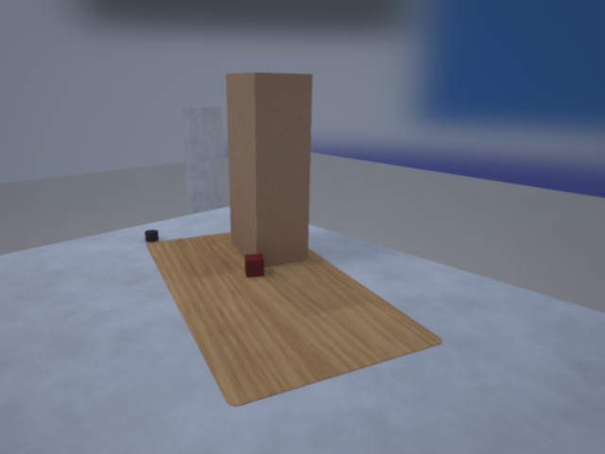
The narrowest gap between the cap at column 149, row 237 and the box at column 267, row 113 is 0.11 m.
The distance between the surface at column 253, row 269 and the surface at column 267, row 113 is 0.19 m.
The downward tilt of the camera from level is 17 degrees.
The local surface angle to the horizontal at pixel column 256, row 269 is 90 degrees.
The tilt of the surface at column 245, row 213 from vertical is 0 degrees.
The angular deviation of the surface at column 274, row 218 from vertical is 0 degrees.
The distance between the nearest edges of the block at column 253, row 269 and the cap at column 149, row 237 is 0.18 m.
